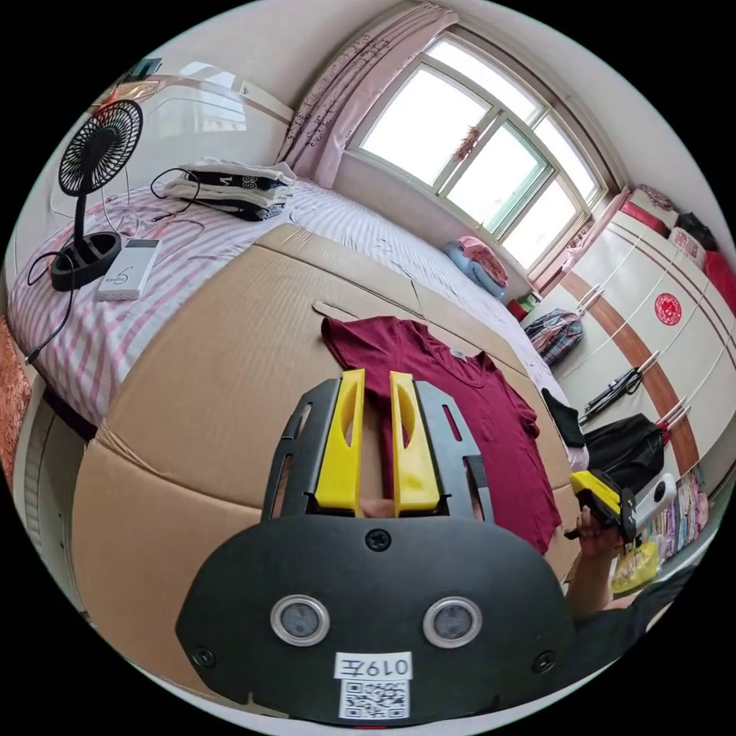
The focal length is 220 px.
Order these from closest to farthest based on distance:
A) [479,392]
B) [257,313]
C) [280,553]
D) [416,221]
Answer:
[280,553] < [257,313] < [479,392] < [416,221]

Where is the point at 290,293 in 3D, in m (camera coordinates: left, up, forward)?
(0.190, 0.188, 0.469)

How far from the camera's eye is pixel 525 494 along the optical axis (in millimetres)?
442

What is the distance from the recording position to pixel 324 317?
18.84 inches

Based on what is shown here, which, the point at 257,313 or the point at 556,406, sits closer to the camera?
the point at 257,313

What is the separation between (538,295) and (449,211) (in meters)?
2.042

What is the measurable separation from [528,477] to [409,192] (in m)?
2.880

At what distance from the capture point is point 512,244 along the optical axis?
272.3 cm

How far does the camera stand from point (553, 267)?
268.1 centimetres

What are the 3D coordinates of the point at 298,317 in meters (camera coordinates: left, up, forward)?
(0.153, 0.117, 0.433)

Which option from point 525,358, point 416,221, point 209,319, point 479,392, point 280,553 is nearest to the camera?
point 280,553

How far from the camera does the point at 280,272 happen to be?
1.653 ft

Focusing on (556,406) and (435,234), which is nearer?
(556,406)

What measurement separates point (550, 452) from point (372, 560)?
100.8 centimetres

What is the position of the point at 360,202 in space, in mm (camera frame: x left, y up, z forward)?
(120, 2006, 2081)

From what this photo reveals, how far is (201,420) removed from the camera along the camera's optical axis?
0.225 meters

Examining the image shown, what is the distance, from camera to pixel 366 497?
0.915ft

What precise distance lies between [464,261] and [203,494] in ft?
8.898

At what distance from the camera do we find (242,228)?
57.7cm

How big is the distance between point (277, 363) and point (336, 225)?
1.144m

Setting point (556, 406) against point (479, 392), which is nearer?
point (479, 392)

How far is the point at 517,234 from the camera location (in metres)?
2.574

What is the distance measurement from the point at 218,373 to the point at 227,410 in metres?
0.063
